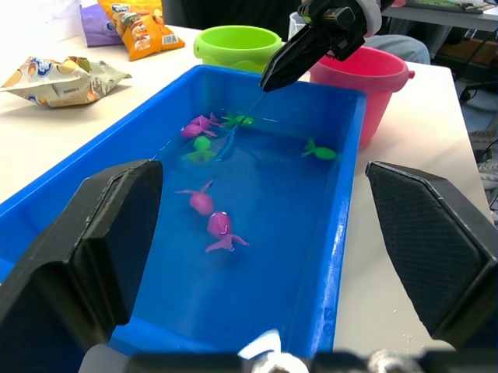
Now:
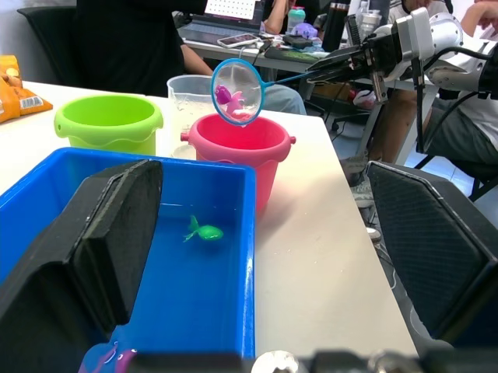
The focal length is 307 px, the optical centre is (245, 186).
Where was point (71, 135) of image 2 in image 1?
[207, 55]
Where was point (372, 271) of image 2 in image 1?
hidden
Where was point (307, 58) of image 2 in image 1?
[446, 5]
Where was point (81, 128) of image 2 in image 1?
[216, 49]
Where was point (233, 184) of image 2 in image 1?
[343, 108]
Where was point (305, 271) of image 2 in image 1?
hidden
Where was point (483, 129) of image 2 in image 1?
out of view
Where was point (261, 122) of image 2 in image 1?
[380, 56]
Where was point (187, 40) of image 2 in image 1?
out of view
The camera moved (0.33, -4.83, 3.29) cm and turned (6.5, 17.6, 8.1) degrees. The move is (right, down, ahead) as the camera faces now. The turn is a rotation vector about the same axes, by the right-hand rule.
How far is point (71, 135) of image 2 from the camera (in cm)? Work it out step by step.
Same point in image 1: (207, 55)
Lens distortion: small
With the camera's turn undone = (207, 55) rotated by (-6.5, -17.6, -8.1) degrees = (91, 98)
Shift in y = 98 − 135 = -37 px
Pixels from centre = 98 − 186 = -88 px
Depth = (focal length × move down − pixels from centre × move ahead) / shift = (307 × (-4.83) − (-88) × 3.29) / (-37) = (-1482.81 − (-289.52)) / (-37) = -1193.29 / (-37) = 32.3 cm
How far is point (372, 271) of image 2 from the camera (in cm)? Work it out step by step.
Same point in image 1: hidden, so can't triangulate
Depth ≈ 31.8 cm
